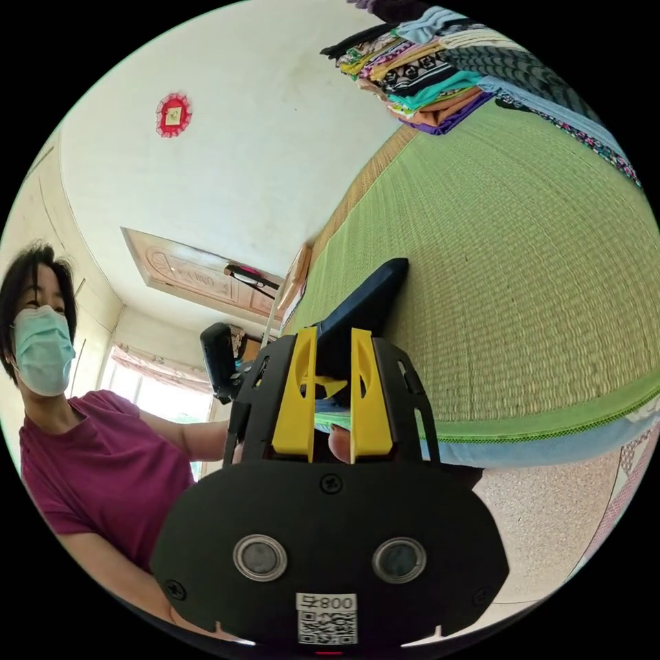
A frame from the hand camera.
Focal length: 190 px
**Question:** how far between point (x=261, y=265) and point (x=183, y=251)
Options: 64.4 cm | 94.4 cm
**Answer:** 94.4 cm

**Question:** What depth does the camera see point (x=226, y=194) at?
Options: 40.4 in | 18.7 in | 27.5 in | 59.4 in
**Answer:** 40.4 in

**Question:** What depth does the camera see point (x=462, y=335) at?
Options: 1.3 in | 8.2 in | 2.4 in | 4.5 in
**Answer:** 8.2 in

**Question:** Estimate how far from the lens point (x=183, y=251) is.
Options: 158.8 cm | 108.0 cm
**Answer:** 158.8 cm

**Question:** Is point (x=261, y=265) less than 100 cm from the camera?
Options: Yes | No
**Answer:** No

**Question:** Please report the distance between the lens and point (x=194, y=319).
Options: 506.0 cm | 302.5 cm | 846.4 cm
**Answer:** 302.5 cm

